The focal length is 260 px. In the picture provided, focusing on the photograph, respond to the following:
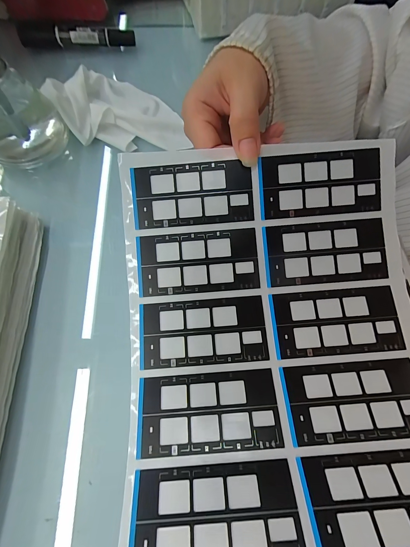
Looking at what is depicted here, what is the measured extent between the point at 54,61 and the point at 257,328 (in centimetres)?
45.9

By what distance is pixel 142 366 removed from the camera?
0.179 meters

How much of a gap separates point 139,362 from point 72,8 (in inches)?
19.02

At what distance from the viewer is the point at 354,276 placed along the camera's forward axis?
19.1 cm

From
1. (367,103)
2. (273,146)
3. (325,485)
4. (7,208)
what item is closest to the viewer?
(325,485)

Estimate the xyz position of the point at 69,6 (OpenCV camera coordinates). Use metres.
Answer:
(-0.186, -0.364, 0.350)

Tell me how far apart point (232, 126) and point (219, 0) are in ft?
0.904

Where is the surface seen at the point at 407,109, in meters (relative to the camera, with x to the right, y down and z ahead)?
(0.187, -0.151, 0.236)

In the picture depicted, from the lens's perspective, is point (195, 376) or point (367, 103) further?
point (367, 103)

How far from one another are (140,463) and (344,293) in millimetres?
177

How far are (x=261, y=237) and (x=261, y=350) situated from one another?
0.271ft

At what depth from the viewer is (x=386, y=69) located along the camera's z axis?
0.851 feet

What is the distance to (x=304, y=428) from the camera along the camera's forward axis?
0.528 feet

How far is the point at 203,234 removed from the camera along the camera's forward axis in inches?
7.67

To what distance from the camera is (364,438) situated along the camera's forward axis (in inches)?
6.20

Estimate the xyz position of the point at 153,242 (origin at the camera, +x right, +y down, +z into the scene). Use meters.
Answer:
(-0.039, -0.023, 0.195)

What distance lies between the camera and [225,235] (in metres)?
0.195

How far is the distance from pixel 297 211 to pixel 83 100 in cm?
25.5

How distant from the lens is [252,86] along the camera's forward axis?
0.590 feet

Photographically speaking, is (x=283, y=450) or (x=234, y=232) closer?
(x=283, y=450)

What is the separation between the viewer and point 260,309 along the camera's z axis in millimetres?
189

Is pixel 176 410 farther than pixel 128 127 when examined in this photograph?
No

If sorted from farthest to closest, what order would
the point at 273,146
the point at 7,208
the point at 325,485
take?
the point at 7,208, the point at 273,146, the point at 325,485
